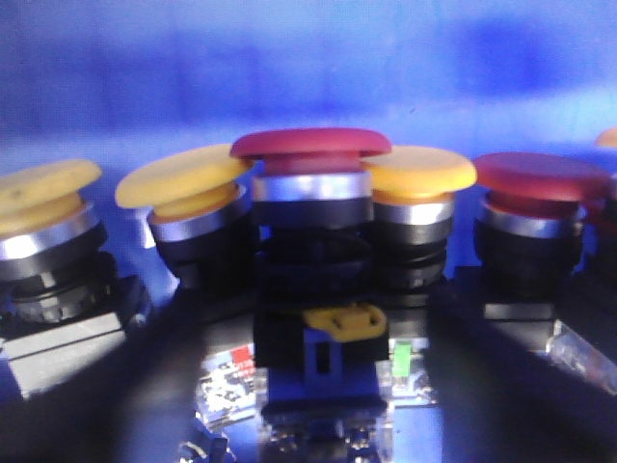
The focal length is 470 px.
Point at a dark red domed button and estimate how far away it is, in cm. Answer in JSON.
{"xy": [290, 151], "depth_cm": 9.9}
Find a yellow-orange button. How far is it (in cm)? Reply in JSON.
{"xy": [187, 183], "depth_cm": 11.8}
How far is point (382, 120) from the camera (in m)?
0.153
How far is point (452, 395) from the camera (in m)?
0.098
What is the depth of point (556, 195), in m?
0.127
